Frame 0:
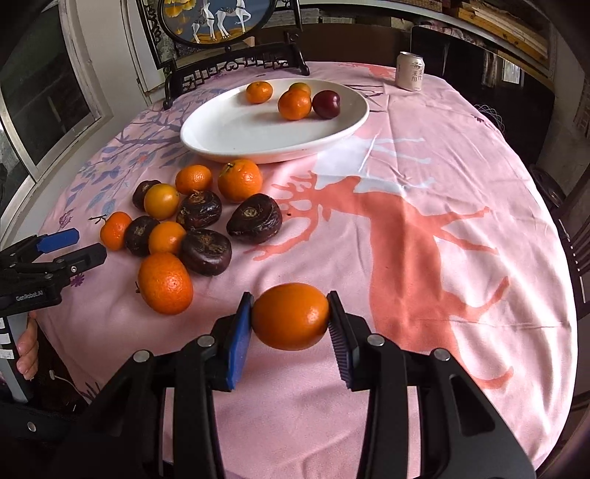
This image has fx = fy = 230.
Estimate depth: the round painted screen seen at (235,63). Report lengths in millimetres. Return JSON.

{"estimate_mm": 459}

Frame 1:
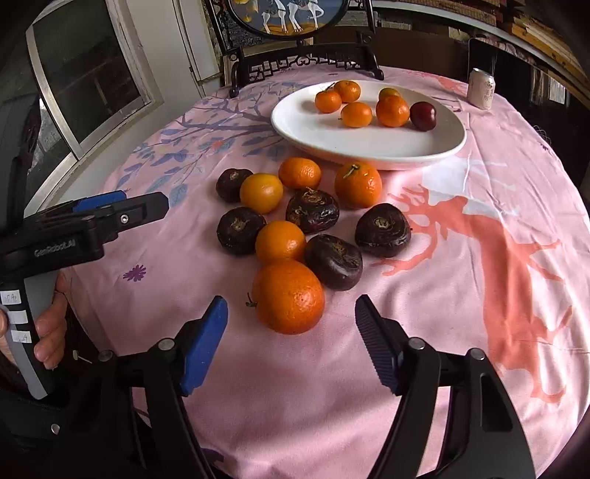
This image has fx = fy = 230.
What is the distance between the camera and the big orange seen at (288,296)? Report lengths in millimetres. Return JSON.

{"estimate_mm": 111}

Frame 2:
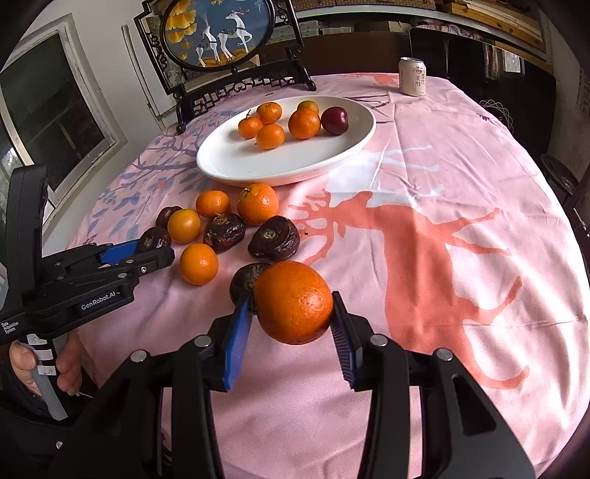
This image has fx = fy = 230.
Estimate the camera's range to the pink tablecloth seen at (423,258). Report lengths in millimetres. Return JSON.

{"estimate_mm": 155}

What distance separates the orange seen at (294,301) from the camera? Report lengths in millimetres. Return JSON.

{"estimate_mm": 99}

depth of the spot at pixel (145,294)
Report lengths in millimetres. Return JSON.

{"estimate_mm": 195}

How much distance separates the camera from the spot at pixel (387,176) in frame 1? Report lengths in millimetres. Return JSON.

{"estimate_mm": 202}

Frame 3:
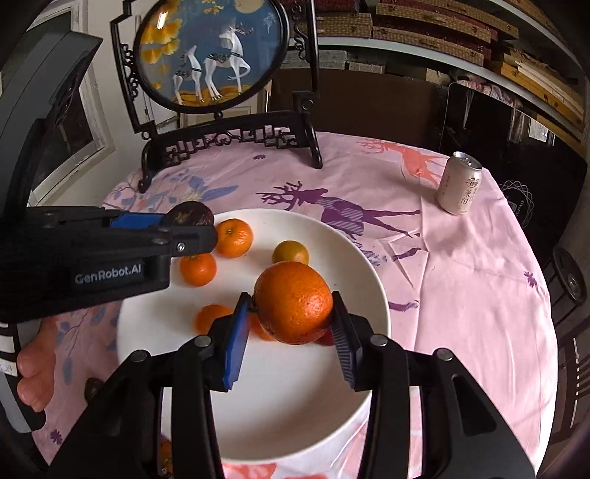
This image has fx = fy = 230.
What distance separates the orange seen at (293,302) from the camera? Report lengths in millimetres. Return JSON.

{"estimate_mm": 98}

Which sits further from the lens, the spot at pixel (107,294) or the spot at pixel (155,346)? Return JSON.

{"estimate": "spot at pixel (155,346)"}

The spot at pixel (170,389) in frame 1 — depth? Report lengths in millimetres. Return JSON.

{"estimate_mm": 50}

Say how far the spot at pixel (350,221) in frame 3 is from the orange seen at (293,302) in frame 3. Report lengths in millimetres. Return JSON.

{"estimate_mm": 208}

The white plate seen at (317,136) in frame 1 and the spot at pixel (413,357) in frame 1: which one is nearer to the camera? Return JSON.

{"estimate": "spot at pixel (413,357) in frame 1"}

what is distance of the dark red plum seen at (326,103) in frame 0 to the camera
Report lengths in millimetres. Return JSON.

{"estimate_mm": 247}

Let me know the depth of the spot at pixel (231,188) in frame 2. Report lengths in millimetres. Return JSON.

{"estimate_mm": 266}

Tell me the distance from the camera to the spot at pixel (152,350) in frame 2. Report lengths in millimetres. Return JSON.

{"estimate_mm": 152}

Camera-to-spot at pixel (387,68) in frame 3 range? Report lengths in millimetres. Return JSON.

{"estimate_mm": 798}

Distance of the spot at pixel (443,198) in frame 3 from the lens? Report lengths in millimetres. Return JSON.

{"estimate_mm": 297}

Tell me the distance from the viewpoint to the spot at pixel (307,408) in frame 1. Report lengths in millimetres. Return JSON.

{"estimate_mm": 102}

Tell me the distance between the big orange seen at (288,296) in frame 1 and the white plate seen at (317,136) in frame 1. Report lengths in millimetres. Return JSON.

{"estimate_mm": 215}

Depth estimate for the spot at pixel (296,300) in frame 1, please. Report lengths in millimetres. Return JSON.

{"estimate_mm": 110}

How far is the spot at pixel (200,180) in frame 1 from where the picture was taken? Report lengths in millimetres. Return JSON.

{"estimate_mm": 255}

